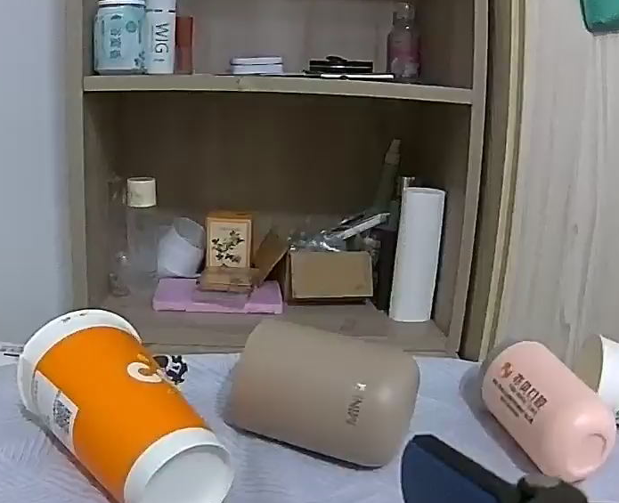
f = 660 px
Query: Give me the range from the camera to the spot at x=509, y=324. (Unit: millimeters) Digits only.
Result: 792
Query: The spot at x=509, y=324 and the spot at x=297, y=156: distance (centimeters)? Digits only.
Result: 44.6
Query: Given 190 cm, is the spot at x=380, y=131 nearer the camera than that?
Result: Yes
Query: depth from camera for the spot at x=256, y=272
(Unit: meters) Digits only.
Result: 0.959
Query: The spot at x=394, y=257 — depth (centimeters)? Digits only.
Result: 92.9
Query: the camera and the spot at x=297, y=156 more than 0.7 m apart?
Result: Yes
